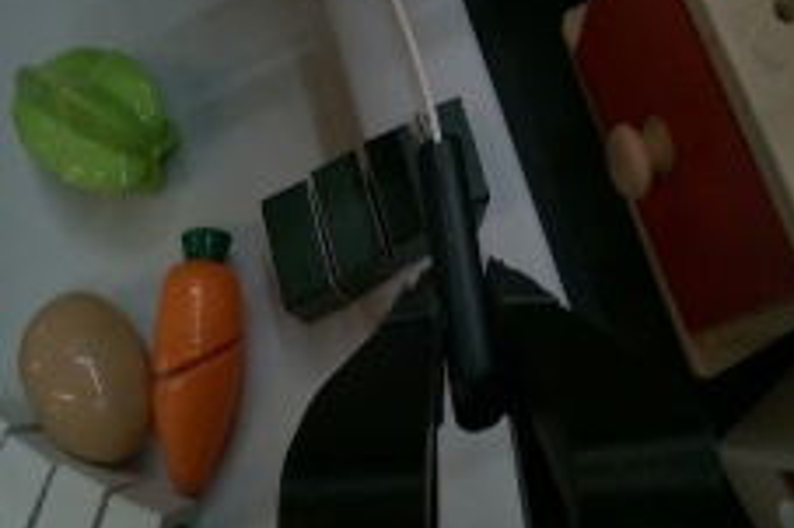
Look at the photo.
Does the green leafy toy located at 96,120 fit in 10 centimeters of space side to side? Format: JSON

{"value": true}

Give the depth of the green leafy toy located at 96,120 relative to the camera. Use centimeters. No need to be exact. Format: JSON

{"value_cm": 24}

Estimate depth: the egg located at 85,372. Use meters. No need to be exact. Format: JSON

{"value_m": 0.22}

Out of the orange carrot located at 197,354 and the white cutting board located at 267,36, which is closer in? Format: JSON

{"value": "orange carrot"}

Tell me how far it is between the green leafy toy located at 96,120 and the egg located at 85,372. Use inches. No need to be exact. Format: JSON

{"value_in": 3}

